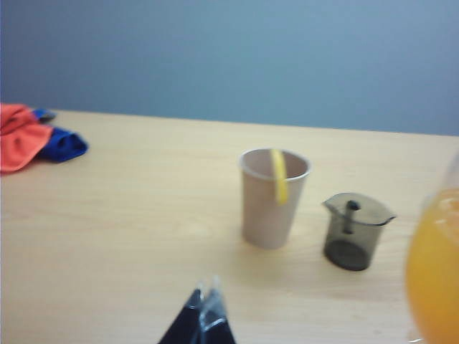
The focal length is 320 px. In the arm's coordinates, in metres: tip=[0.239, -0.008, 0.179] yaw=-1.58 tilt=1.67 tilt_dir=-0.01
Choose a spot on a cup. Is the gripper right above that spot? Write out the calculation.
Cup: pixel (267, 218)
Spot straight below the gripper: below the picture
Offset right in the picture ≈ 0.043 m
Offset up in the picture ≈ 0.213 m
Picture right, in the arm's axes = (cos(yaw), sin(yaw)) = (cos(-1.58), sin(-1.58)) = (-0.009, -1.000)
Picture up, in the arm's axes = (-sin(yaw), cos(yaw)) = (1.000, -0.009)
Move = offset right * picture right + offset up * picture up = 0.043 * (-0.009, -1.000) + 0.213 * (1.000, -0.009) = (0.213, -0.045) m
Target = tip + move = (0.239, -0.008) + (0.213, -0.045) = (0.452, -0.053) m
Distance to move = sqrt(0.213^2 + (-0.045)^2) = 0.218 m
Lined up (within 0.02 m)? 0.218 >= 0.02, so no
